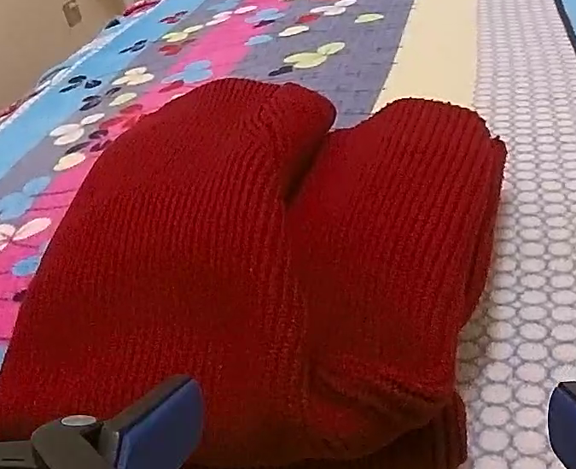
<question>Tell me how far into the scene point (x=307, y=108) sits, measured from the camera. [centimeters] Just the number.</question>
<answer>41.1</answer>
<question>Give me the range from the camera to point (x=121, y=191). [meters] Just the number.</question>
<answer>0.347</answer>
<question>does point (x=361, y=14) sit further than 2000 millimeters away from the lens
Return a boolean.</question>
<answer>false</answer>
